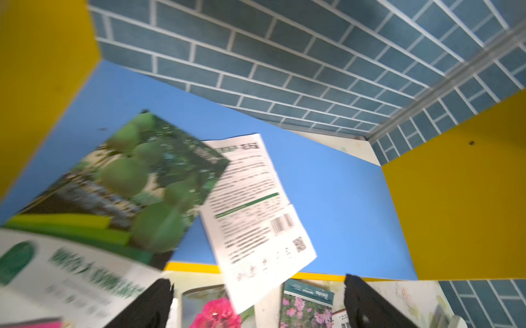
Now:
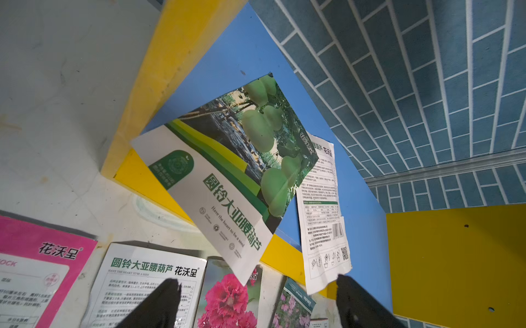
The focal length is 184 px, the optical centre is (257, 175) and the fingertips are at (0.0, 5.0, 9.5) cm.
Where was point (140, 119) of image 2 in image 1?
out of view
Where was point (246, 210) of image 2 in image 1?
[113, 265]
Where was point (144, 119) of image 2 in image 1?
out of view
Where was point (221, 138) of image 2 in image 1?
[70, 209]
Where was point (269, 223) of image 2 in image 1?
[156, 262]
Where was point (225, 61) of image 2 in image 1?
[73, 130]
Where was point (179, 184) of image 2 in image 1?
[20, 275]
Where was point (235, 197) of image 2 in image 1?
[96, 257]
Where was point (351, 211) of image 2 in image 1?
[308, 191]
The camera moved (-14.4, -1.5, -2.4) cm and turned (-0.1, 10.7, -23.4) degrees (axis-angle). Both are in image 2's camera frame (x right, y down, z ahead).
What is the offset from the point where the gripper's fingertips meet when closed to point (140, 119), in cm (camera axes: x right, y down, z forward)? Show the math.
Same point in image 1: out of view, so can't triangulate
Depth ≈ 9.9 cm
Right of the camera = (x - centre x) * depth / focal length = (140 - 257) * 9.9 / 184 = -6.3 cm
Down from the camera = (y - centre y) * depth / focal length = (119 - 175) * 9.9 / 184 = -3.0 cm
From the fingertips = (right, down, depth) - fingertips = (-6.3, -3.0, 9.9) - (0.0, 5.0, 9.5) = (-6.3, -8.0, 0.4) cm
Between the fingers? no
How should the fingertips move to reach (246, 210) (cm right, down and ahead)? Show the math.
Same point in image 1: (113, 265)
Lens distortion: small
Corrected for the turn = (113, 265) rotated by (0.1, -10.7, 23.4) degrees = (16, 198)
Parallax in x = 16 - 246 = -230 px
Pixels from centre = 16 - 257 = -241 px
Depth = (focal length * move right - pixels from centre * move ahead) / parallax = (184 * (-14.4) - (-241) * (-2.4)) / (-230) = (-2649.6 - 578.4) / (-230) = -3228 / (-230) = 14.0 cm
Right of the camera ≈ -0.8 cm
Down from the camera ≈ 2.5 cm
From the fingertips = (right, down, depth) - fingertips = (-0.8, 2.5, 14.0) - (0.0, 5.0, 9.5) = (-0.8, -2.5, 4.5) cm
Between the fingers? no
